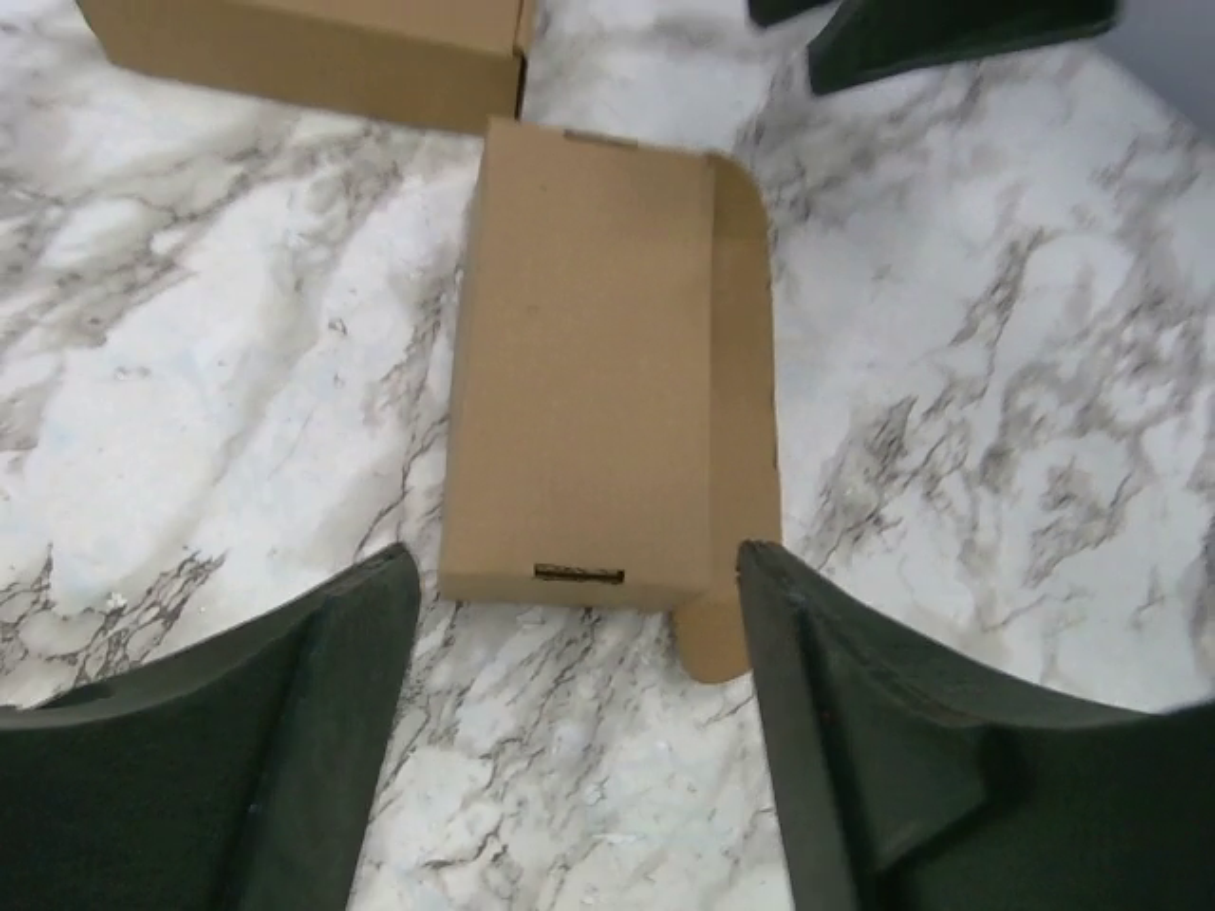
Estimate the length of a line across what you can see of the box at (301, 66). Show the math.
True size ≈ 17.9 cm
Edge pixels: (120, 66), (524, 66)
Size in the image = 524 - 120 = 404 px
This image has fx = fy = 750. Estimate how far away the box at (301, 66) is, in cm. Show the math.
Distance = focal length * true size / size in the image = 750 * 17.9 / 404 = 33.2 cm
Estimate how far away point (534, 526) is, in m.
0.246
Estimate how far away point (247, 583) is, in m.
0.273
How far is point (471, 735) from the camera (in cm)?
27.3
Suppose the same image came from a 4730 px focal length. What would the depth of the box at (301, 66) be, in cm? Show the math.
Distance = focal length * true size / size in the image = 4730 * 17.9 / 404 = 209.6 cm
